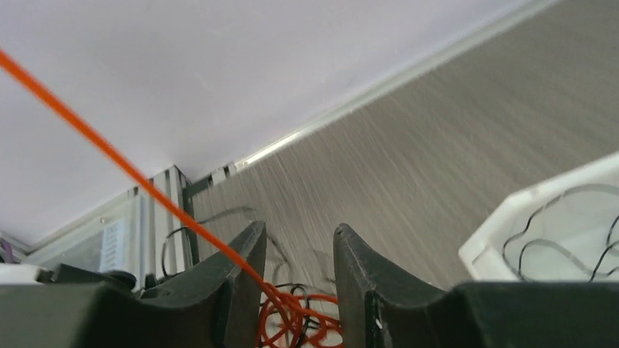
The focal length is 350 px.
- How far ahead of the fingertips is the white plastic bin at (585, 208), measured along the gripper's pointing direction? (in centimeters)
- Around 6.8 centimeters.
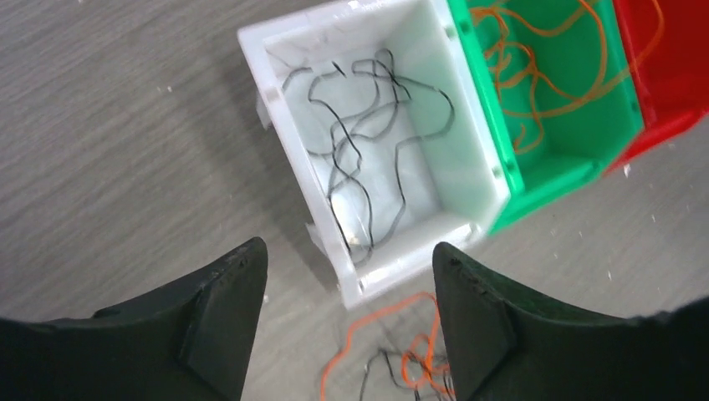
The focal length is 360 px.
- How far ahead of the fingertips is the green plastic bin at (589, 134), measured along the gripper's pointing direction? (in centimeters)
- Around 14.2 centimeters.
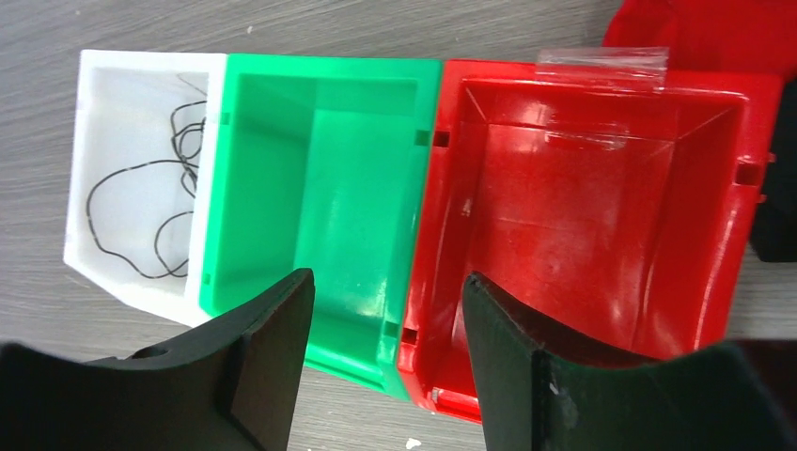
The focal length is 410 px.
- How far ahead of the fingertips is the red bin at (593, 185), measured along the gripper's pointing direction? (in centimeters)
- Around 8.1 centimeters.
